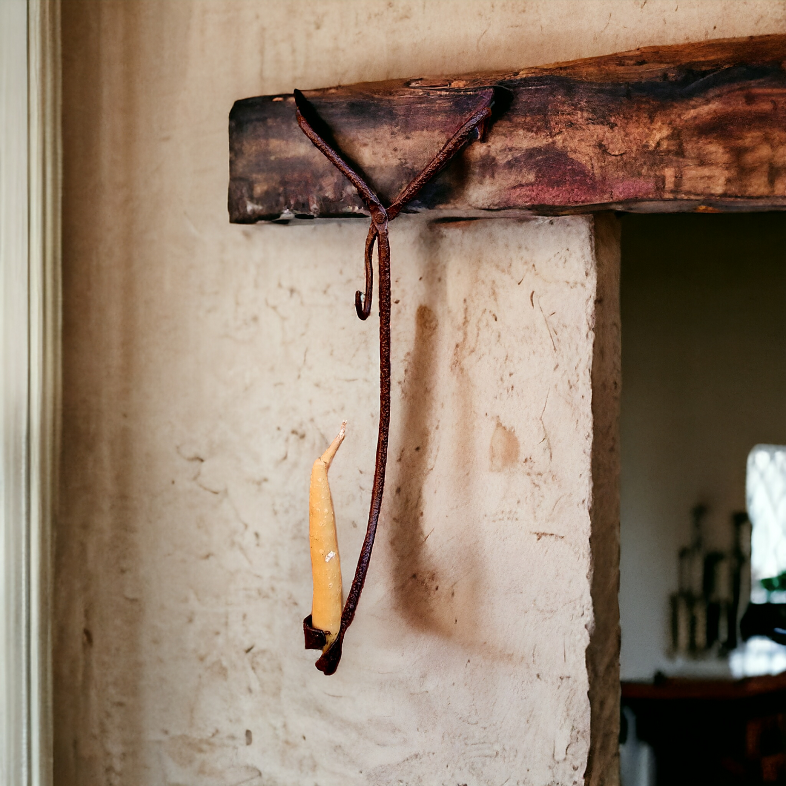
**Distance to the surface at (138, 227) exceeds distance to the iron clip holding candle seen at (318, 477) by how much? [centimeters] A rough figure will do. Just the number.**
14

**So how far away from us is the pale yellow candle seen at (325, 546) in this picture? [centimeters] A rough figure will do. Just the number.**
82

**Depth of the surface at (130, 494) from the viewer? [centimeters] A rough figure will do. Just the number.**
96

